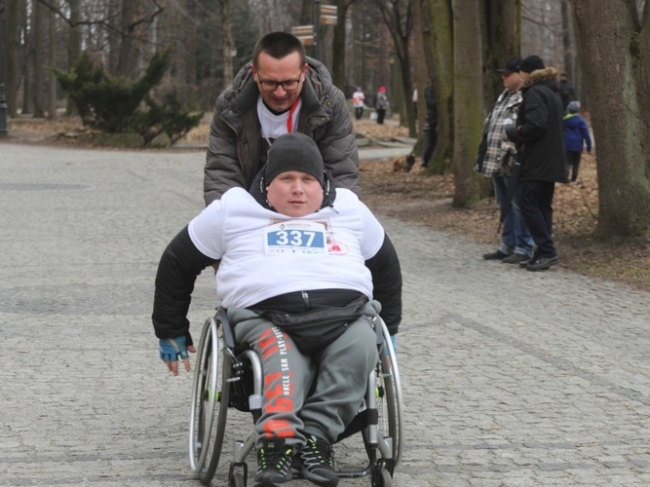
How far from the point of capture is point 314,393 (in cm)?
420

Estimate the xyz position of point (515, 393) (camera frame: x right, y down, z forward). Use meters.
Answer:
(1.03, 0.81, 6.15)

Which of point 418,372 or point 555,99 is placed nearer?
point 418,372

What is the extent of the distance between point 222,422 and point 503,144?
7267mm

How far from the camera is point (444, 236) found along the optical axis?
13490mm

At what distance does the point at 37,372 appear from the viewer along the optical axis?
6.57 m

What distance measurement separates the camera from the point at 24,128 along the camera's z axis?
138 feet

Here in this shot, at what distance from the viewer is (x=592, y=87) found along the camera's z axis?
11.4 m

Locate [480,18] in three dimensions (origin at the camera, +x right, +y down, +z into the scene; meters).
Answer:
(2.20, -3.18, 16.05)

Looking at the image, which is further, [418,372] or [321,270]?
[418,372]

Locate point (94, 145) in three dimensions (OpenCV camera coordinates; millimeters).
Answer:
(-6418, -2722, 31760)

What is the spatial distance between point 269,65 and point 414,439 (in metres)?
1.83

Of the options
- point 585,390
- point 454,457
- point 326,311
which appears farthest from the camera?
point 585,390

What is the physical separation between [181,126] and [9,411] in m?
26.5

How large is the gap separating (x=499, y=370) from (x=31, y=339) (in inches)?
120

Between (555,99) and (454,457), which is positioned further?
(555,99)

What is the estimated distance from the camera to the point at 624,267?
34.7 ft

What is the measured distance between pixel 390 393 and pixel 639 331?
4114 millimetres

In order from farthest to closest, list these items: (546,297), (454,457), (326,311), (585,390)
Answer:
1. (546,297)
2. (585,390)
3. (454,457)
4. (326,311)

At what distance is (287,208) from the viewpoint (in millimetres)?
4471

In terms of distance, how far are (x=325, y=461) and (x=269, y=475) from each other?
0.23 meters

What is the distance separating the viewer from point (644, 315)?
8.52 meters

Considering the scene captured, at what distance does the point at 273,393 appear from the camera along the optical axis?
13.2ft
